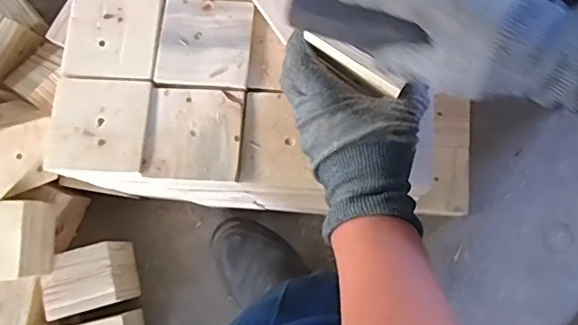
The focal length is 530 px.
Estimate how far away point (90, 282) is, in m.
0.68
